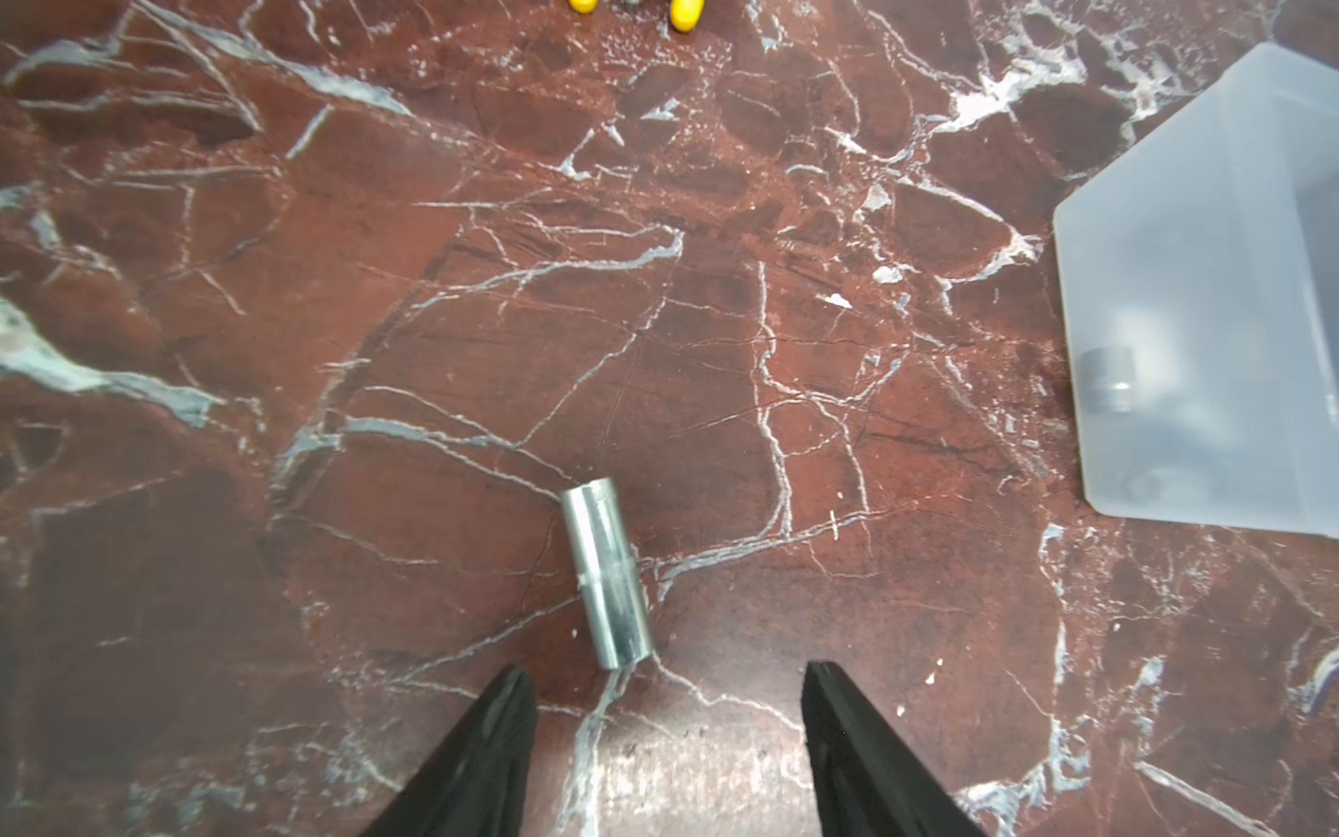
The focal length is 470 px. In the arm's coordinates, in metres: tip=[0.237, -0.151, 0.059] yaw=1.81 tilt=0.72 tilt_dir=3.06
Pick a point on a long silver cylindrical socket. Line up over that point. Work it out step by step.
Long silver cylindrical socket: pixel (602, 550)
Going straight down, the gripper lands at: (633, 640)
Error right in the picture ≈ -0.010 m
Error up in the picture ≈ 0.023 m
Picture right, in the arm's axes = (cos(yaw), sin(yaw)) = (cos(1.81), sin(1.81)) = (-0.237, 0.972)
Picture up, in the arm's axes = (-sin(yaw), cos(yaw)) = (-0.972, -0.237)
Move = error right · picture right + error up · picture up = -0.010 · (-0.237, 0.972) + 0.023 · (-0.972, -0.237) = (-0.020, -0.015) m
Target = tip + move = (0.237, -0.151) + (-0.020, -0.015) = (0.217, -0.166) m
Distance to move = √((-0.020)² + (-0.015)²) = 0.025 m
Already lined up (within 0.02 m)? 0.025 ≥ 0.02, so no
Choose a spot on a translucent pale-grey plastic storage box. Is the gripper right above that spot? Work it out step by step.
Translucent pale-grey plastic storage box: pixel (1197, 236)
Going straight down, the gripper lands at: (633, 640)
Error right in the picture ≈ 0.186 m
Error up in the picture ≈ 0.117 m
Picture right, in the arm's axes = (cos(yaw), sin(yaw)) = (cos(1.81), sin(1.81)) = (-0.237, 0.972)
Picture up, in the arm's axes = (-sin(yaw), cos(yaw)) = (-0.972, -0.237)
Move = error right · picture right + error up · picture up = 0.186 · (-0.237, 0.972) + 0.117 · (-0.972, -0.237) = (-0.158, 0.153) m
Target = tip + move = (0.237, -0.151) + (-0.158, 0.153) = (0.079, 0.002) m
Distance to move = √((-0.158)² + 0.153²) = 0.220 m
Lined up (within 0.02 m)? 0.220 ≥ 0.02, so no
